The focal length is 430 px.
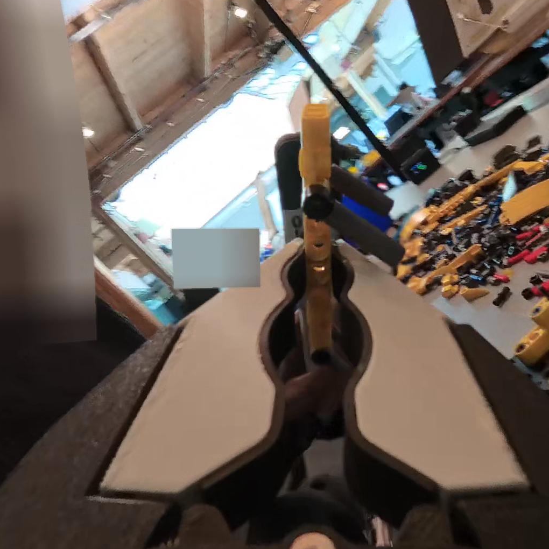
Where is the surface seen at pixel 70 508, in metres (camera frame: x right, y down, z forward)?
(-0.028, 0.033, 0.064)

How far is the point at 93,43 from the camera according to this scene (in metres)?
4.420

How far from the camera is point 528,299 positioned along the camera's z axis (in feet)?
0.869

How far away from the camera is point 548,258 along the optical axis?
0.286 meters

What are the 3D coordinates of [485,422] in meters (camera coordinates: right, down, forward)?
(0.036, 0.025, 0.069)

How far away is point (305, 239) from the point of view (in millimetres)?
127

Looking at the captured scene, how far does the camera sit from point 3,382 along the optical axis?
0.808ft

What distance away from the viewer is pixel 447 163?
91.6 cm

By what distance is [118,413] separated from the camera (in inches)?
3.09

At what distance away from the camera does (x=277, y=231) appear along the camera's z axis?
2.759 meters

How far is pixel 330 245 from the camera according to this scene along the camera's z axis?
0.128 metres
